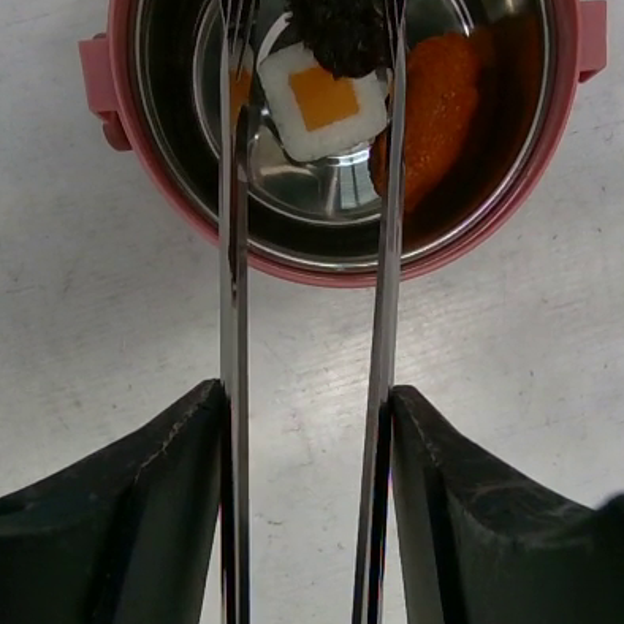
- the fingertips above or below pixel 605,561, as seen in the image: Above.
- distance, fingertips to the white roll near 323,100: 0.125 meters.
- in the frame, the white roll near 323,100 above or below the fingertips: Above.
